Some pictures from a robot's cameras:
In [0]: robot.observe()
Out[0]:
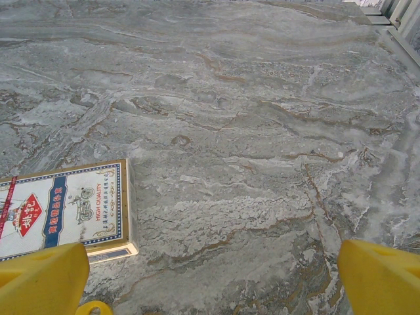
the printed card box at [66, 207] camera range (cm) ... 14.8
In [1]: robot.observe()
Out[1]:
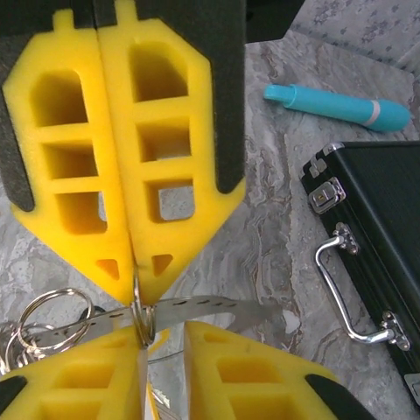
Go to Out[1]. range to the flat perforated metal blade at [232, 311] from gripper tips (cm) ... 22.1
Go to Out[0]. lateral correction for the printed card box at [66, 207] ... left
